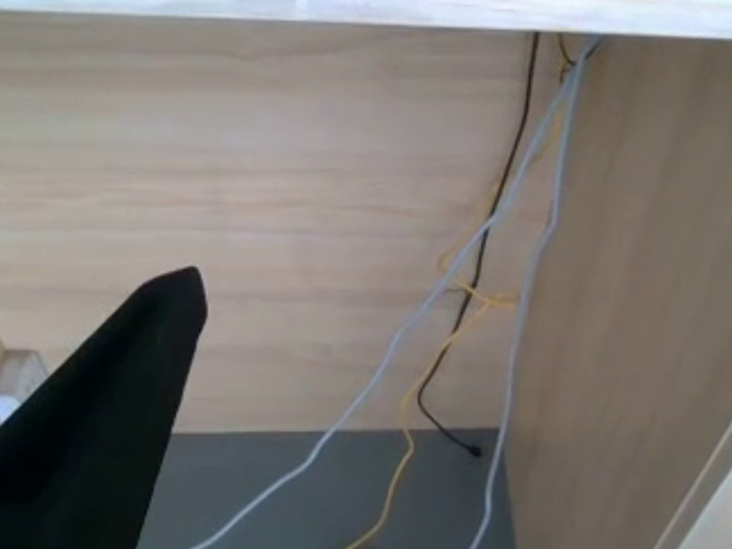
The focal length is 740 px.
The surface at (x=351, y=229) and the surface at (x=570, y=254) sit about 266 millimeters from each other.
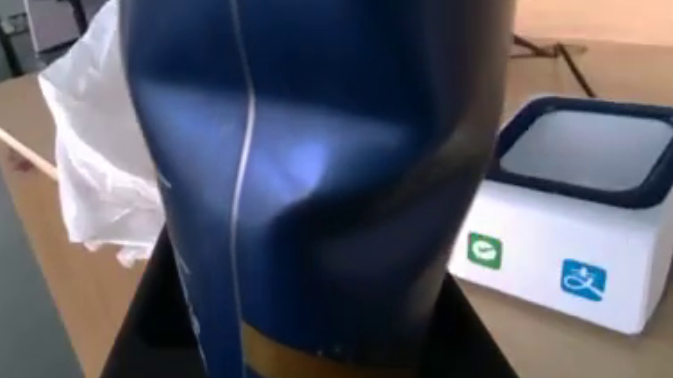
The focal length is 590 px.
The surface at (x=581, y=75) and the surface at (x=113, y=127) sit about 420 millimeters from each other.
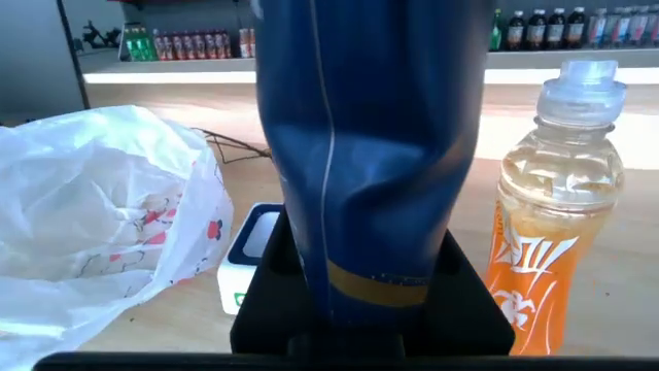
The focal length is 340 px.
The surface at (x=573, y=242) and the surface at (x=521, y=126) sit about 379 millimeters from each other.
